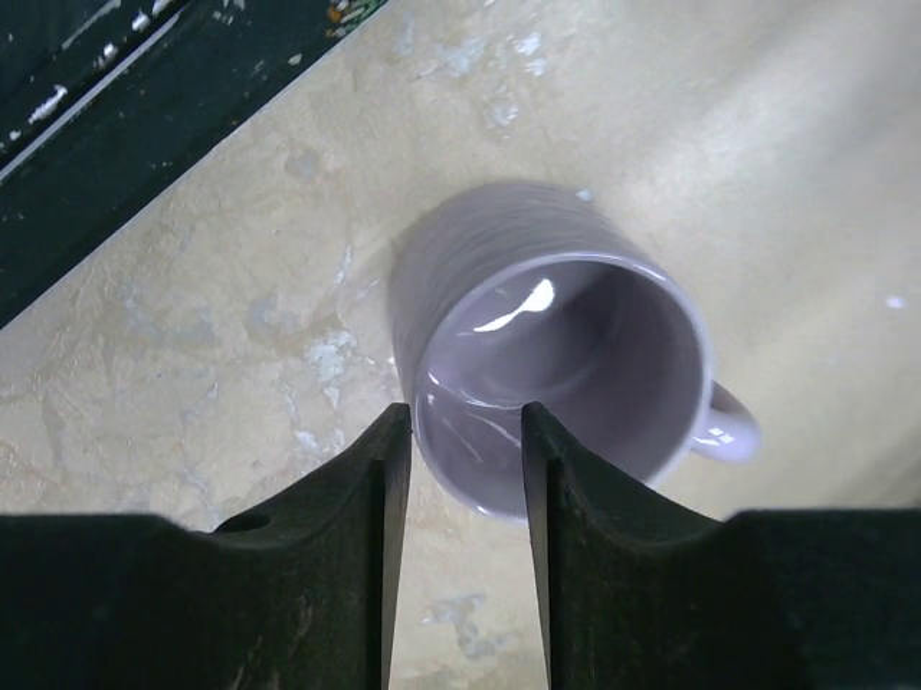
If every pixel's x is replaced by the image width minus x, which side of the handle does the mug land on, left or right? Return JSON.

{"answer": "right"}

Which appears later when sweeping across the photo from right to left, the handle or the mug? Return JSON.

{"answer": "the mug"}

